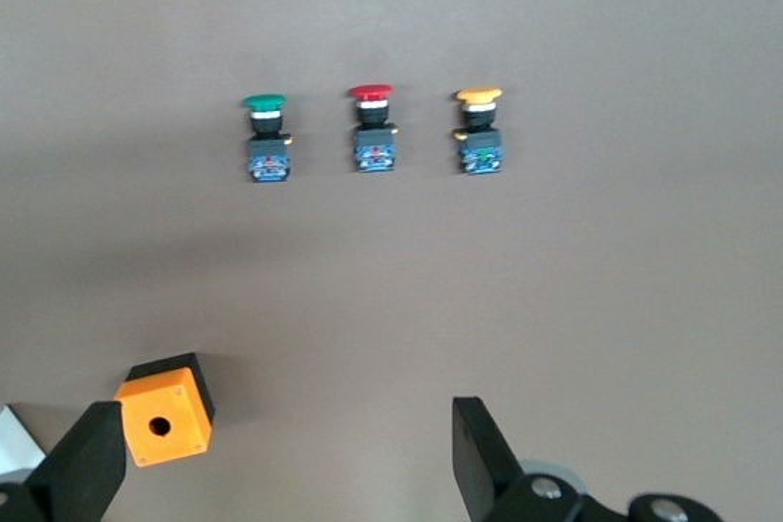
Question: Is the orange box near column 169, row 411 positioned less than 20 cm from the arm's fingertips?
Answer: no

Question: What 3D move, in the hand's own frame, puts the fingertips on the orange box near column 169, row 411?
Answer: left by 13.5 cm, down by 17.9 cm and forward by 35.1 cm

